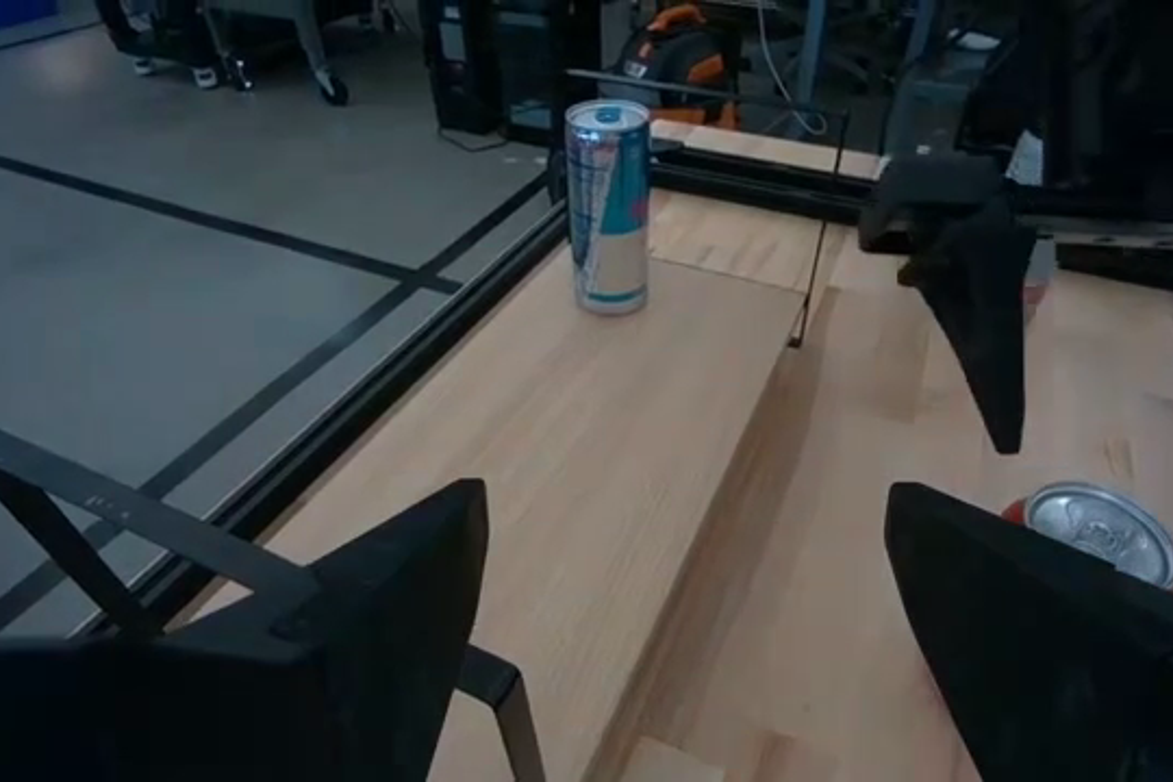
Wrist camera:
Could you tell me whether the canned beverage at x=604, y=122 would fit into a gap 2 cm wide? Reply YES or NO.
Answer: NO
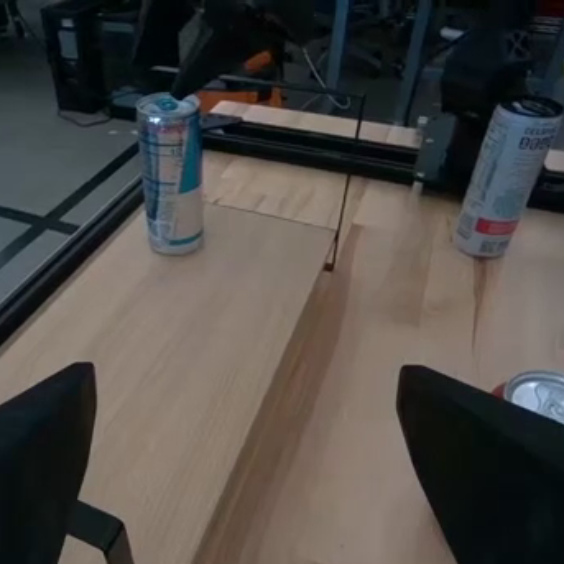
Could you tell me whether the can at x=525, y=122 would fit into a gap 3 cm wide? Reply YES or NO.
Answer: NO
